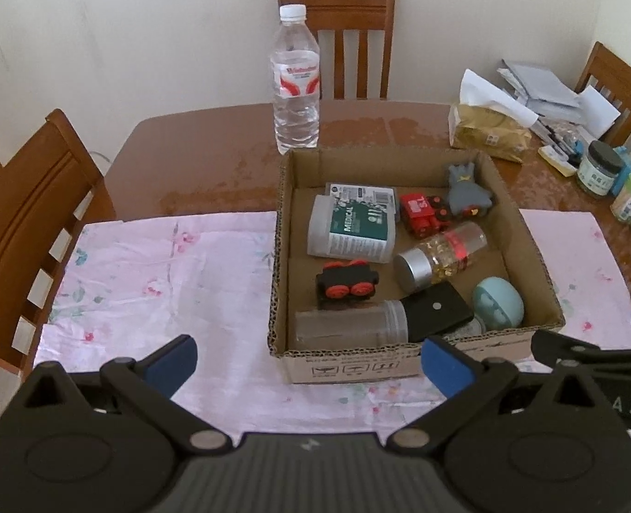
Q1. Is the shallow cardboard box at <350, 367> nearer to the point the photo was taken from than the pill bottle at <443, 253>? (Y/N)
A1. Y

Q2. In this photo, does point <524, 259> lie less than 40 cm from the point the shot was taken from? (Y/N)
A2. Y

Q3. i need the depth for the black-and-red toy car at <346, 286>
Give it in centimeters.
A3. 28.4 cm

Q4. I'd like the distance from the camera to the white medical bottle at <350, 232>. Give it in centimeters.
A4. 32.0 cm

Q5. Is the red toy truck at <422, 214> farther from the camera than point <540, 336>, or is it the other way around?
A5. the red toy truck at <422, 214>

Q6. I'd like the distance from the camera to point <186, 229>. Give it in centimeters.
A6. 40.5 cm

